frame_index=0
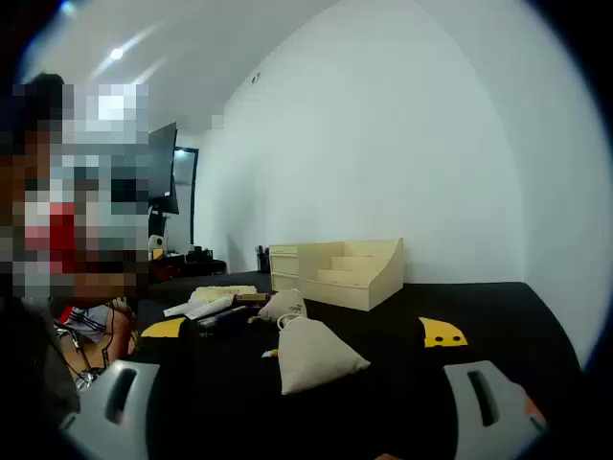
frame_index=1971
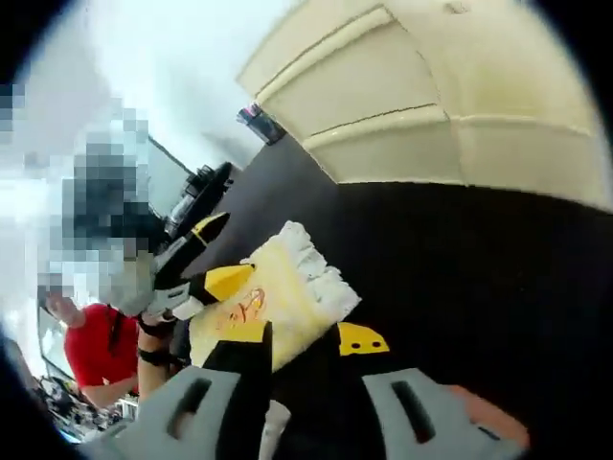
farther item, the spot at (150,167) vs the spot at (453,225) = The spot at (150,167)
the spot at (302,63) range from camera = 9 cm
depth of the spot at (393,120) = 10 cm
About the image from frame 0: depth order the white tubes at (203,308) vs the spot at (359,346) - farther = The white tubes at (203,308)
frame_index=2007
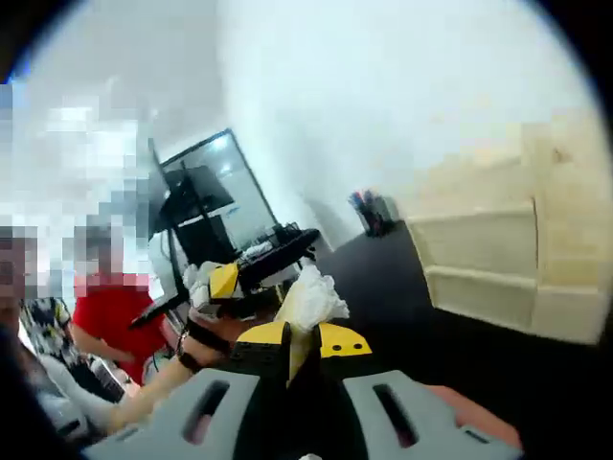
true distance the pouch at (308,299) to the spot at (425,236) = 13 cm
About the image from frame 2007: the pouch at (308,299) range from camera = 12 cm
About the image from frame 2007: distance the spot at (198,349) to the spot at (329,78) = 74 cm
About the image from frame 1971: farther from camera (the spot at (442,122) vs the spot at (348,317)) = The spot at (348,317)
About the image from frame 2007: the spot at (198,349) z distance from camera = 23 cm
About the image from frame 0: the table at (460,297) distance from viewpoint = 36 cm
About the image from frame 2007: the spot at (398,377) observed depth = 5 cm
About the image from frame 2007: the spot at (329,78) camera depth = 50 cm
